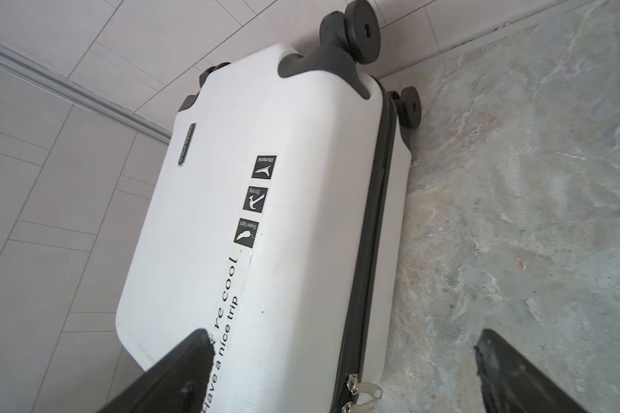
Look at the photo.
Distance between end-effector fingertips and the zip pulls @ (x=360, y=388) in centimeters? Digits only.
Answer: 19.9
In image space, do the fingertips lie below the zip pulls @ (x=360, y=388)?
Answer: no
